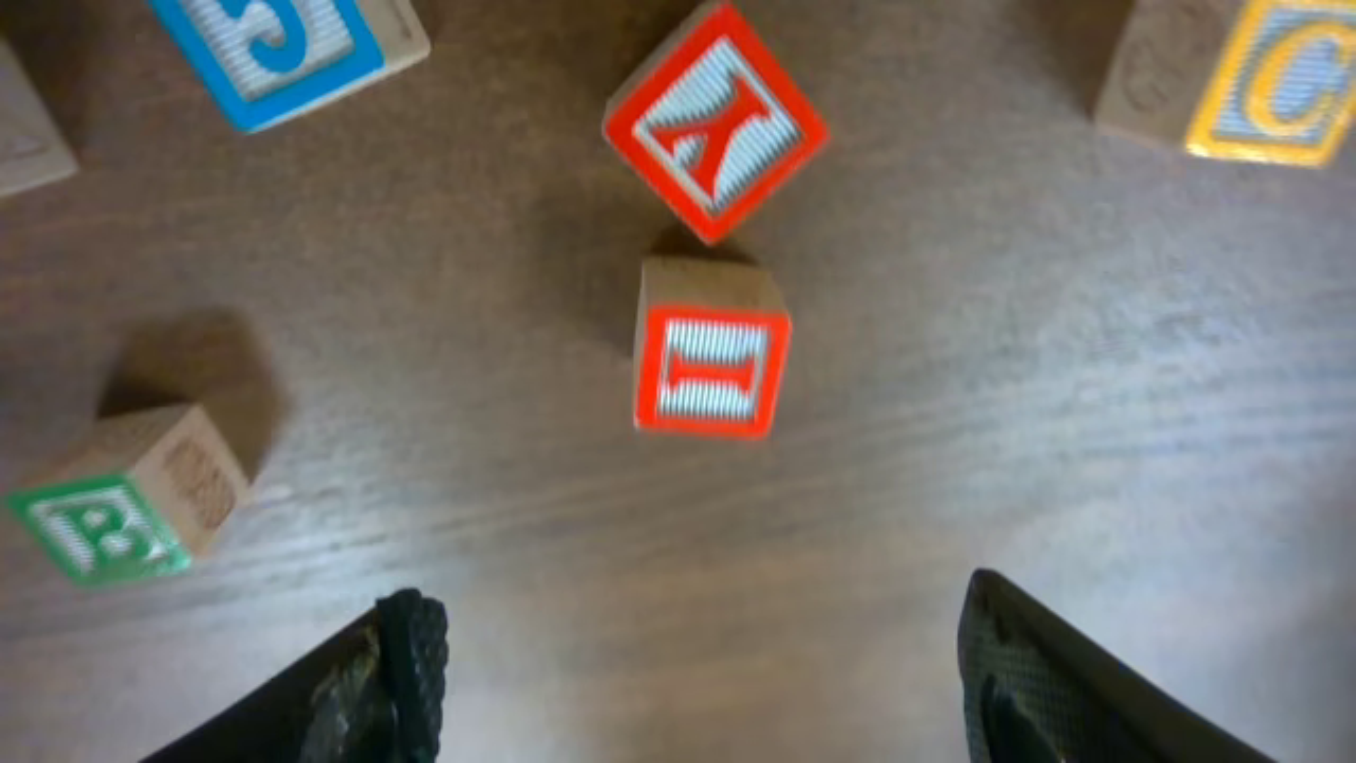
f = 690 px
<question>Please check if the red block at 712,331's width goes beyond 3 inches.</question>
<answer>no</answer>
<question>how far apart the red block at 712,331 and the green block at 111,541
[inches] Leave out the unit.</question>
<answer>5.9</answer>
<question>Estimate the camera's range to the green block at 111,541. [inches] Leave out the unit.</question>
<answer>6.3</answer>
